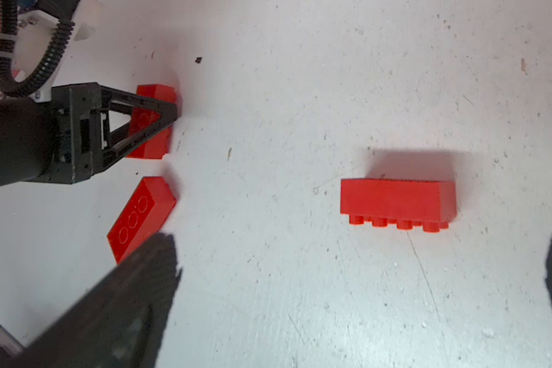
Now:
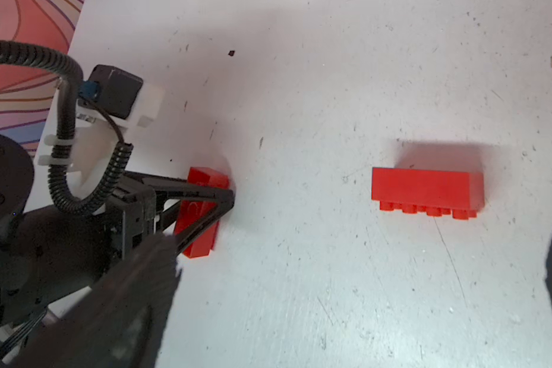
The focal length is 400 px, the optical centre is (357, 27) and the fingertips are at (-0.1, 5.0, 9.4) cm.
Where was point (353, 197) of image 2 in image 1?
[324, 209]
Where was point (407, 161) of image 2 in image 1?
[378, 171]
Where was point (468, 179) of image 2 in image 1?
[439, 188]
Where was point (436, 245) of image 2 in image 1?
[408, 257]
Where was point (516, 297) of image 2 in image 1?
[489, 310]
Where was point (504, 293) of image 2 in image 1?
[477, 306]
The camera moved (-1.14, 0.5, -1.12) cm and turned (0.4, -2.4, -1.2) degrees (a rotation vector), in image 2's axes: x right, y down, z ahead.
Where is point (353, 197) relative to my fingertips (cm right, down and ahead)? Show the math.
Match in image 1: (324, 209)
Lens distortion: small
With the camera's turn undone = (324, 209) rotated by (-0.4, 2.4, 1.2) degrees = (337, 211)
Disparity in x = 337 - 353 = -16 px
Pixels from centre = 337 - 357 = -20 px
Depth = (focal length * move right - pixels from centre * move ahead) / disparity = (400 * (-1.14) - (-20) * (-1.12)) / (-16) = (-456 - 22.4) / (-16) = -478.4 / (-16) = 29.9 cm
Right of the camera ~ -0.2 cm
Down from the camera ~ 11.9 cm
From the fingertips = (right, down, depth) - fingertips = (-0.2, 11.9, 29.9) - (-0.1, 5.0, 9.4) = (-0.1, 6.9, 20.5) cm
Between the fingers? no
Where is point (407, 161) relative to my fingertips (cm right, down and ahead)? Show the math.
Match in image 1: (378, 171)
Lens distortion: small
With the camera's turn undone = (378, 171) rotated by (-0.4, 2.4, 1.2) degrees = (392, 175)
Disparity in x = 392 - 407 = -15 px
Pixels from centre = 392 - 357 = 35 px
Depth = (focal length * move right - pixels from centre * move ahead) / disparity = (400 * (-1.14) - 35 * (-1.12)) / (-15) = (-456 - (-39.2)) / (-15) = -416.8 / (-15) = 27.8 cm
Right of the camera ~ 3.5 cm
Down from the camera ~ 8.8 cm
From the fingertips = (right, down, depth) - fingertips = (3.5, 8.8, 27.8) - (-0.1, 5.0, 9.4) = (3.6, 3.8, 18.4) cm
Between the fingers? no
